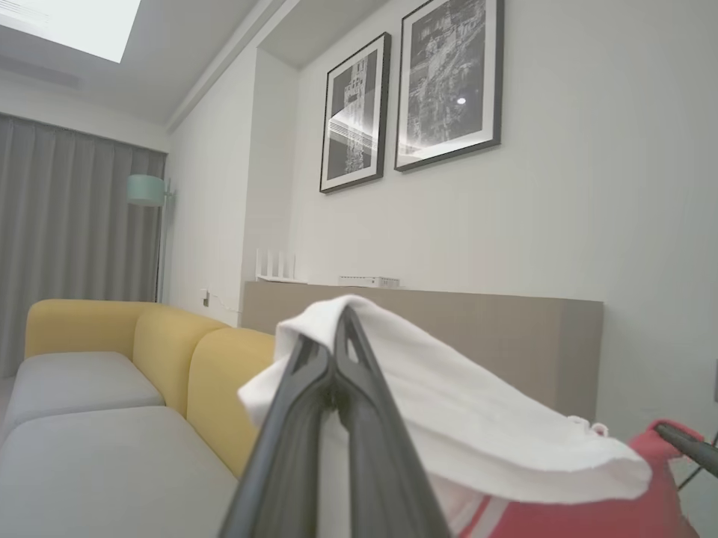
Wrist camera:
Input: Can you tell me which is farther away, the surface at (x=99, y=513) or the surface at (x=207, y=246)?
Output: the surface at (x=207, y=246)
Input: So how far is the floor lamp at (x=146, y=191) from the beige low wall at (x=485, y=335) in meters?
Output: about 2.88m
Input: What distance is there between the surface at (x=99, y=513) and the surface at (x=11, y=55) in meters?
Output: about 3.35m
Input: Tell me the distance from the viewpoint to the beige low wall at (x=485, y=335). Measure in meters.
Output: about 0.86m
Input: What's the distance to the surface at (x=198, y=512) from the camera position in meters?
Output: about 0.73m
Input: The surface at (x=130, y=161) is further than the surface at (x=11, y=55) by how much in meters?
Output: about 0.84m
